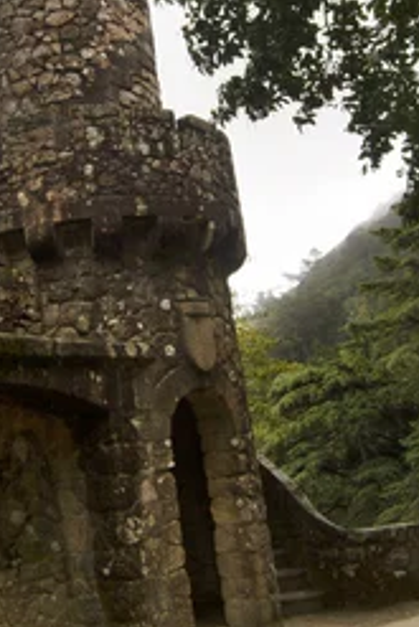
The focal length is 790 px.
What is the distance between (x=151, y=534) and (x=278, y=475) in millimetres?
3708

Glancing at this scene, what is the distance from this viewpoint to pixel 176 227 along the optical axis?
799cm

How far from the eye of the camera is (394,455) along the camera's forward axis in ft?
54.2

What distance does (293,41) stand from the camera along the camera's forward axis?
6232 mm

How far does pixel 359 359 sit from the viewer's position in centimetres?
1652

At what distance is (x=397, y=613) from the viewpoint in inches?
377

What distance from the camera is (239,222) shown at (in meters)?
9.13

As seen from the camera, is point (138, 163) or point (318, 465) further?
point (318, 465)

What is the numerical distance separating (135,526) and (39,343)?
192 centimetres

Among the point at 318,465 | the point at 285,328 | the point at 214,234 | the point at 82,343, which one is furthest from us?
the point at 285,328

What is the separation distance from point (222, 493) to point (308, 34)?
16.4ft

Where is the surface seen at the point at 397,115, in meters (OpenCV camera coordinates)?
(1.43, -1.54, 6.13)

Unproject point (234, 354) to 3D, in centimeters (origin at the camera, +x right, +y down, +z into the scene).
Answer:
(26, 42, 919)

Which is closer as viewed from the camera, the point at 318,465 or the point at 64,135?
the point at 64,135

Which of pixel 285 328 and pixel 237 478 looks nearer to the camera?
pixel 237 478

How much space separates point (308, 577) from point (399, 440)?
19.0ft

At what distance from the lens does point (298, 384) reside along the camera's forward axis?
16.7 metres

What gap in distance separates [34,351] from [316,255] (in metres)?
37.1

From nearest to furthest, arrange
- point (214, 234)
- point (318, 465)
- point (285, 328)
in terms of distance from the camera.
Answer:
point (214, 234)
point (318, 465)
point (285, 328)

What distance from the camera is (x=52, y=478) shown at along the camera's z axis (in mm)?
7731

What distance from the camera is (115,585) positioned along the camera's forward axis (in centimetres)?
723

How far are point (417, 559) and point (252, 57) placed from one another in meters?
6.67

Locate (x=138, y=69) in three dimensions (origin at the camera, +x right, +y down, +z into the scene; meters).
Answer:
(-0.85, -2.92, 9.09)
